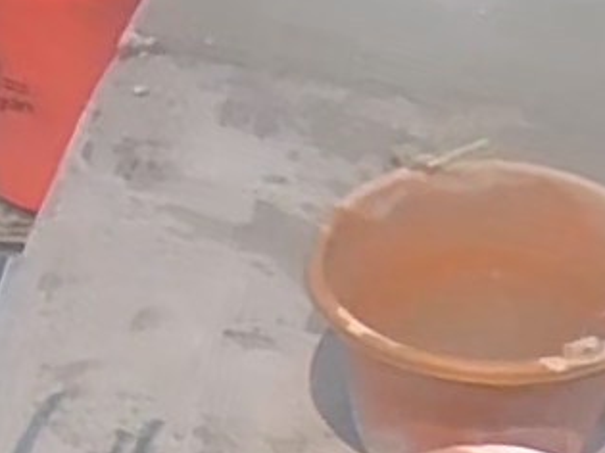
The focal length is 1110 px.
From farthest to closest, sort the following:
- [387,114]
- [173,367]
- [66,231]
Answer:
[387,114]
[66,231]
[173,367]

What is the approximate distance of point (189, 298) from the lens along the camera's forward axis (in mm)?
1159

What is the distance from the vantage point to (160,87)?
1.577 meters

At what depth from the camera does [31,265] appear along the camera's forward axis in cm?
119.8

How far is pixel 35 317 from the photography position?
1.120 meters

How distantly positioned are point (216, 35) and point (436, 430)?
1.048m

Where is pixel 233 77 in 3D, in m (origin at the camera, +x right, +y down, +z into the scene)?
(-0.097, -0.209, 1.560)

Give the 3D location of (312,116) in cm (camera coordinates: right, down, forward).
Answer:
(1.3, -14.8, 149.3)

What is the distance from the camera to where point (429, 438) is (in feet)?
2.794

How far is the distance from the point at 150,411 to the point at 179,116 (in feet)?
1.867

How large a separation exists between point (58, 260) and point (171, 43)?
0.690 meters

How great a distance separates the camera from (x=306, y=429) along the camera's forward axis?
3.278 feet

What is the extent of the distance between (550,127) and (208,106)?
0.525 m

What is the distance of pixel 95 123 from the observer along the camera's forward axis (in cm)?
147.8

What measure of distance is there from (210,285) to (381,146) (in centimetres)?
41.8

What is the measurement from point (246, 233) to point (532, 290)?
1.314 feet

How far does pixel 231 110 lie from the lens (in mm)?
1466

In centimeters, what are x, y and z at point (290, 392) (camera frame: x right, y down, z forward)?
(-1.1, 15.6, 104.0)

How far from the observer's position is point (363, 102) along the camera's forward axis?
150.5cm

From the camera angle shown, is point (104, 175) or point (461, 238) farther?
point (104, 175)

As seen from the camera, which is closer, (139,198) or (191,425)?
(191,425)

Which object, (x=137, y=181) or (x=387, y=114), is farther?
(x=387, y=114)

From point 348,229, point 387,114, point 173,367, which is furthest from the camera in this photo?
point 387,114
